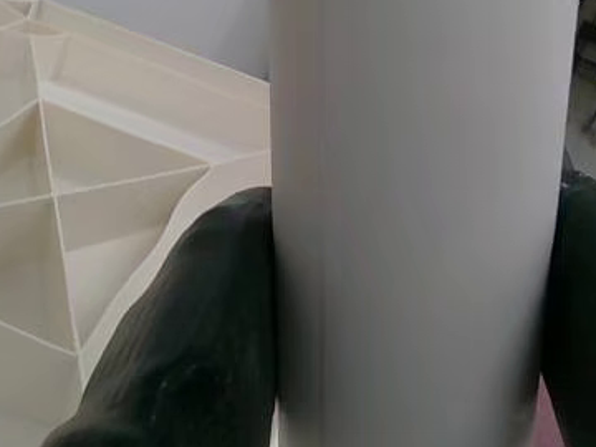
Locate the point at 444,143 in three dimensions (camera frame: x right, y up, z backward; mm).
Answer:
(15, 8, -67)

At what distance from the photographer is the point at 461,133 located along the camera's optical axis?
6.7 cm

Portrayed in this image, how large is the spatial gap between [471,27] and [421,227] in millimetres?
21

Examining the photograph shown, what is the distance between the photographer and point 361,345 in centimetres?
7.6

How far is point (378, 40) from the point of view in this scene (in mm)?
64

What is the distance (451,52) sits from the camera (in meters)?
0.064

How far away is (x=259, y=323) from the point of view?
0.246 feet

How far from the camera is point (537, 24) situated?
65 millimetres

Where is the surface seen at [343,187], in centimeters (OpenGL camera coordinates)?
(0.5, 0.4, -7.1)

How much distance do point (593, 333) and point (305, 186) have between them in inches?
1.35

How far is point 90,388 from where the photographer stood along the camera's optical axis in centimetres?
6.6

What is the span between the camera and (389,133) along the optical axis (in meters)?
0.067

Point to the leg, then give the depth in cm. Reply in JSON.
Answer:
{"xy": [426, 100], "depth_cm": 6.5}
